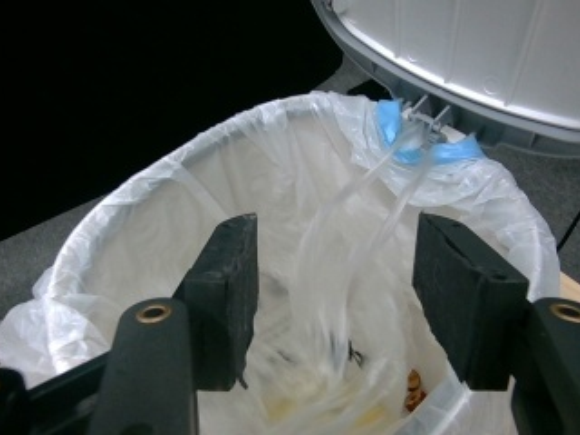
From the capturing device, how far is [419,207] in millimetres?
211

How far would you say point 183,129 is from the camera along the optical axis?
1342mm

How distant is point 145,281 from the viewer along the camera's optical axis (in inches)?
9.59

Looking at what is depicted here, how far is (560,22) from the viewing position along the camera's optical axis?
13.7 centimetres

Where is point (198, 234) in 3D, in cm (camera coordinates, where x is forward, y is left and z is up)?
(26.1, 6.0, -1.1)

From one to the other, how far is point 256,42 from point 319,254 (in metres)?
1.101

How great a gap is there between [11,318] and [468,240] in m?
0.191

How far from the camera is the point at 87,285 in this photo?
7.32 inches

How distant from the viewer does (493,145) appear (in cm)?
19.9

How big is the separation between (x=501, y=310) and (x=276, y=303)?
0.909 feet

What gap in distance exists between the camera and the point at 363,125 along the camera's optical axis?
0.223 m

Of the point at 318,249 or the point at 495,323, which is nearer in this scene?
the point at 495,323

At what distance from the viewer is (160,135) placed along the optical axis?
1.317 metres

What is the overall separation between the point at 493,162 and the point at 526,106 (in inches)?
1.13

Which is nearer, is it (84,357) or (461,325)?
(461,325)

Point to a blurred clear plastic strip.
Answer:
[347,263]

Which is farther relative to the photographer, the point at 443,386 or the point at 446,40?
the point at 446,40

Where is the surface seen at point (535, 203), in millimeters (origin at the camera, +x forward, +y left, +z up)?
(1208, -774, 43)
